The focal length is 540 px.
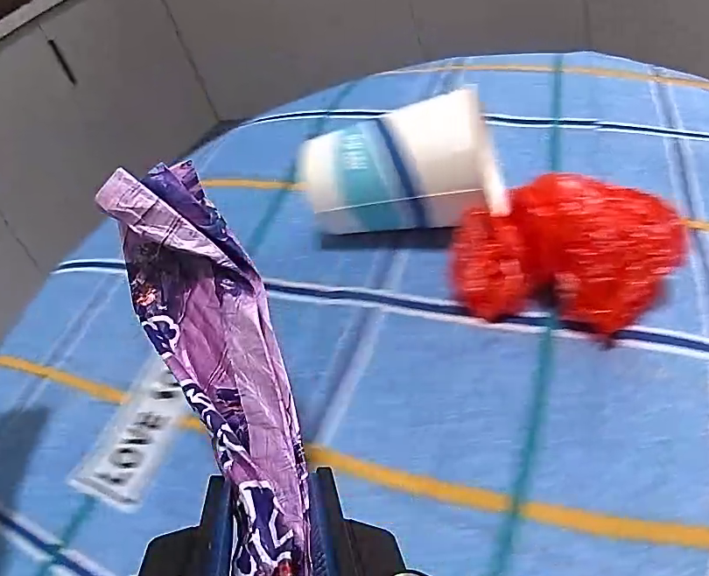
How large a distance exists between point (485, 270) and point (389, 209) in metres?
0.054

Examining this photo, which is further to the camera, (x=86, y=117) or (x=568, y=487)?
(x=86, y=117)

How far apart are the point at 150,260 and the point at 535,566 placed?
0.143 metres

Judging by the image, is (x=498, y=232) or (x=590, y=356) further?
(x=498, y=232)

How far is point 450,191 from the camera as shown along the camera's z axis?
227mm

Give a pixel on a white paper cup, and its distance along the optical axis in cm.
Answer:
(401,175), 23.0 cm

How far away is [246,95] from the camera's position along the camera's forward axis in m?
1.691

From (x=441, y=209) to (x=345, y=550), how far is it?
178 mm

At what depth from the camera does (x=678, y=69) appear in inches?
40.18

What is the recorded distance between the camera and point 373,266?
0.845ft

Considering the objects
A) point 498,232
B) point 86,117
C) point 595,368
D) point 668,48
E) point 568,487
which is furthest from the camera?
point 86,117

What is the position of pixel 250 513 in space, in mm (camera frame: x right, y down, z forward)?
(-20, 45, 100)

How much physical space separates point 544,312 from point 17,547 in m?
0.238

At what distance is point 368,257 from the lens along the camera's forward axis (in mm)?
263

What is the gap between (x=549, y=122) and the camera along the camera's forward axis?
1.026 feet

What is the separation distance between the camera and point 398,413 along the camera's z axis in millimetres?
195

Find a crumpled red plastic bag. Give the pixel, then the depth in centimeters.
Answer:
(567,260), 19.5 centimeters

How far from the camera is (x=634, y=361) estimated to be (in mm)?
187

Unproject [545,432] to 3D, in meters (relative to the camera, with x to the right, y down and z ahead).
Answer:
(0.068, 0.048, 0.176)
